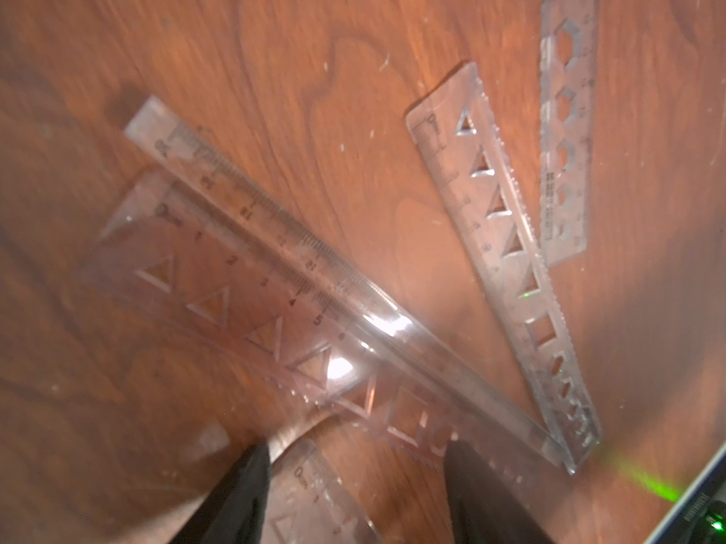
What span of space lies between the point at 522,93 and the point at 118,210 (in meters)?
0.13

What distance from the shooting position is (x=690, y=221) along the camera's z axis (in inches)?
6.83

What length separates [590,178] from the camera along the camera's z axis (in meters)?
0.13

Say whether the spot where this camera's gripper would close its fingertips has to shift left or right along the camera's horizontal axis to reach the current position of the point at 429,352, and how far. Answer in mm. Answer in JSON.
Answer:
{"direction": "right", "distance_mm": 26}

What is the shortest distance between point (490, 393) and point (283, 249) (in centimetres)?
10.5

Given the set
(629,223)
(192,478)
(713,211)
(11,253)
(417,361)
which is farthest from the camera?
(713,211)

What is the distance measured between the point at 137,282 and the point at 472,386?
12.0cm

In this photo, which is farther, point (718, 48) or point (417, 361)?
point (718, 48)

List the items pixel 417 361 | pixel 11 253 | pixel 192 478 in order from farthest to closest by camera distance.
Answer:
pixel 417 361, pixel 192 478, pixel 11 253

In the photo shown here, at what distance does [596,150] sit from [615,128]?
1.4cm

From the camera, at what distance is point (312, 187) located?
0.09m

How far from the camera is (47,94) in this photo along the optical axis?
0.06 metres

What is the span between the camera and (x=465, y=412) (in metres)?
0.13

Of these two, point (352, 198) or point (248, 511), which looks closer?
point (248, 511)

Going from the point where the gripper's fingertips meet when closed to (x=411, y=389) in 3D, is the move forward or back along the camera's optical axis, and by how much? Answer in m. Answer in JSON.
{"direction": "forward", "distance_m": 0.019}

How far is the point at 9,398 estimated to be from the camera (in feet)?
0.22

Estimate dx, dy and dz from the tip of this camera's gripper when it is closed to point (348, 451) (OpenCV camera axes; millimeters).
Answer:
(-4, 7, 13)

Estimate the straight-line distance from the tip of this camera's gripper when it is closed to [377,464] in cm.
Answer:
2.6

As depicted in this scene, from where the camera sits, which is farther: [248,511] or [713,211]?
[713,211]

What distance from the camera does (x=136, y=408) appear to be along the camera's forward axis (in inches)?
3.05

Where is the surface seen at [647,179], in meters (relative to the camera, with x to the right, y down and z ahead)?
(0.136, -0.042, 0.149)

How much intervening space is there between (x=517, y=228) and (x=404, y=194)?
5.2 cm

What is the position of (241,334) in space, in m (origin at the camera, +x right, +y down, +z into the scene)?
(-0.034, 0.016, 0.084)

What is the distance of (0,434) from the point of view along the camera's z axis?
6.7 centimetres

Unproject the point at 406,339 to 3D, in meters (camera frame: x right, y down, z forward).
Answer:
(0.015, 0.023, 0.108)

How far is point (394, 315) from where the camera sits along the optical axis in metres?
0.10

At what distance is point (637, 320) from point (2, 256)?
254 mm
